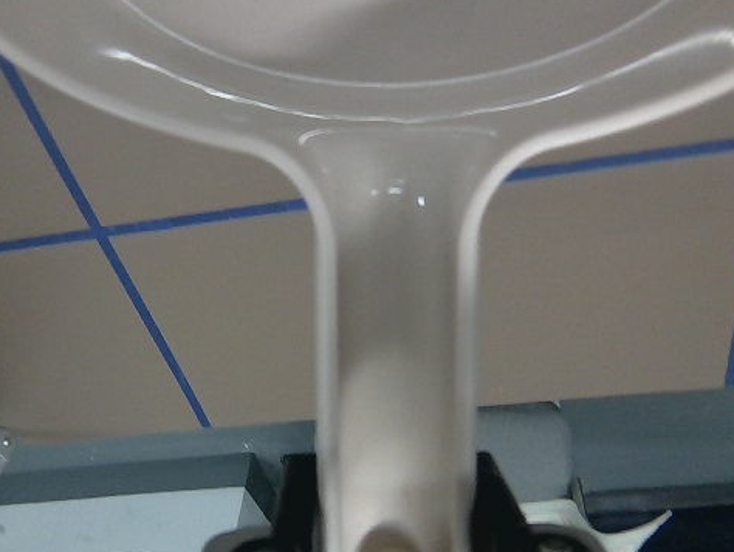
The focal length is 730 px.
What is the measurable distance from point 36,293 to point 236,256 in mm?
178

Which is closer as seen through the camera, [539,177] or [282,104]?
[282,104]

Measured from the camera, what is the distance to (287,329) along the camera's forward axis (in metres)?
0.61

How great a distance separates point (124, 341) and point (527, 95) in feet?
1.70

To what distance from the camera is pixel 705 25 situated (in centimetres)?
17.9

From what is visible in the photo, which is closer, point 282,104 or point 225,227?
point 282,104

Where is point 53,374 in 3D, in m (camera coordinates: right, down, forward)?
(-0.290, 0.091, 0.657)

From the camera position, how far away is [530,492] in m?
1.42

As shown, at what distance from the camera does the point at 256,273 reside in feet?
1.87

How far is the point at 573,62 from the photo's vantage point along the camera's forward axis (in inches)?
7.39

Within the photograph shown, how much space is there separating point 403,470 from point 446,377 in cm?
2.1

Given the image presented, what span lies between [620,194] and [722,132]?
0.07 meters

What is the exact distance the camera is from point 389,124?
0.16 metres

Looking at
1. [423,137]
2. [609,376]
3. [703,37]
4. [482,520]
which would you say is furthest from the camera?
[609,376]

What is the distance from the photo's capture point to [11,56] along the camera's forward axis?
15.5 cm

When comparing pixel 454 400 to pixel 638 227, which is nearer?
pixel 454 400

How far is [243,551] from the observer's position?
106mm

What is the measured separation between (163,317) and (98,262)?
0.235ft

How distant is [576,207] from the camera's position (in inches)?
20.53

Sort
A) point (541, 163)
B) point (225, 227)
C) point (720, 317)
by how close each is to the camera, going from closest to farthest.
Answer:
point (541, 163) → point (225, 227) → point (720, 317)

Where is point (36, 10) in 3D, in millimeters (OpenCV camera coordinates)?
(-76, -61, 166)

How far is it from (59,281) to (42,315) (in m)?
0.05

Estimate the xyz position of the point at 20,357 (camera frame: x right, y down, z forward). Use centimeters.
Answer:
(-31.4, 7.4, 64.4)
